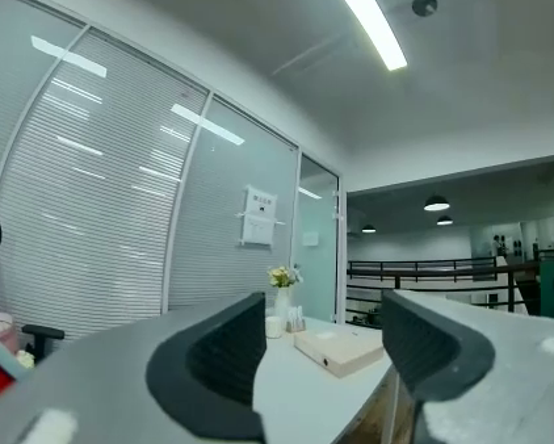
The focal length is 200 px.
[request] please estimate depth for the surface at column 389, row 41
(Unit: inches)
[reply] 38.4 inches
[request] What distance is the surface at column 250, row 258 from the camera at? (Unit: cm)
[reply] 161.4 centimetres
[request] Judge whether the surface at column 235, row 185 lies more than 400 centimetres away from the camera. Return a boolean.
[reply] False
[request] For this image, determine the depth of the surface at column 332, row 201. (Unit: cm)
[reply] 255.8 centimetres
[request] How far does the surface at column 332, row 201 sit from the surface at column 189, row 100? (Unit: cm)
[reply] 199.8 centimetres
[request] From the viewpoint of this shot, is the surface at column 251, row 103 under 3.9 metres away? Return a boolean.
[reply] True
